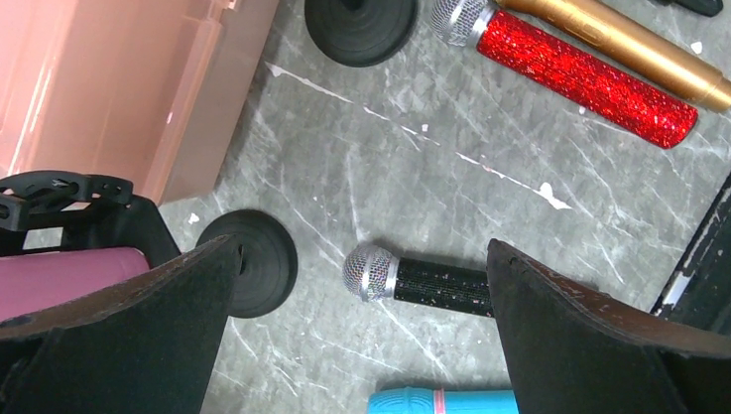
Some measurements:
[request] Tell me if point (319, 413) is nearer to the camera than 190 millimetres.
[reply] No
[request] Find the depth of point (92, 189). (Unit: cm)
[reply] The camera is 18.3 centimetres from point (92, 189).
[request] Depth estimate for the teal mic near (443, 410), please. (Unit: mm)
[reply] Close to 377 millimetres.
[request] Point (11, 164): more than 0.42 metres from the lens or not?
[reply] No
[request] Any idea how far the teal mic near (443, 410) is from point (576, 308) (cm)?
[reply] Looks like 33.4 centimetres.
